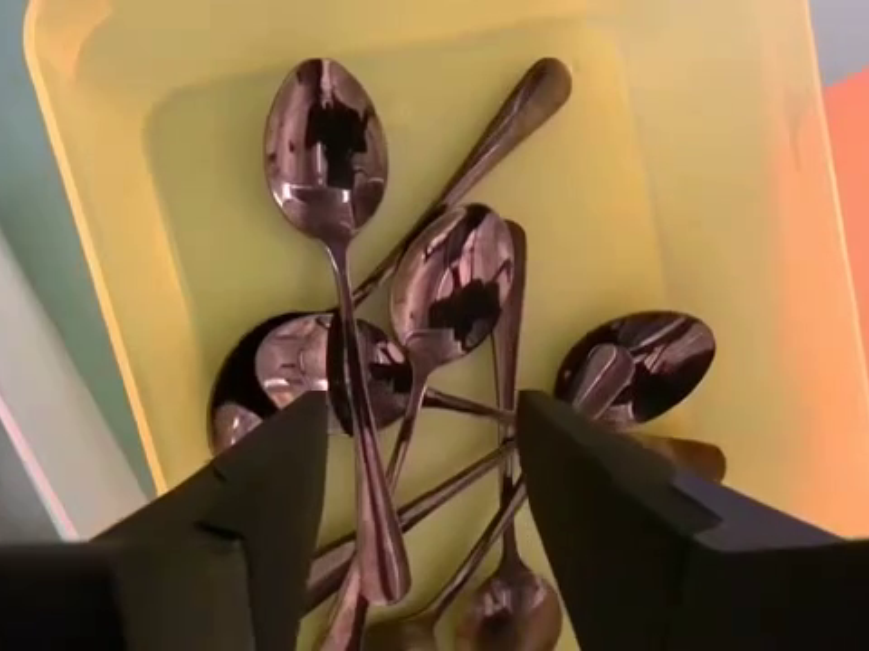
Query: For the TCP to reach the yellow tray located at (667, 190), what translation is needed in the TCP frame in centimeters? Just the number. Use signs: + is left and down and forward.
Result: (-9.0, -2.8, 11.5)
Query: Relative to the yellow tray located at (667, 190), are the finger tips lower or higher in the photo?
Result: lower
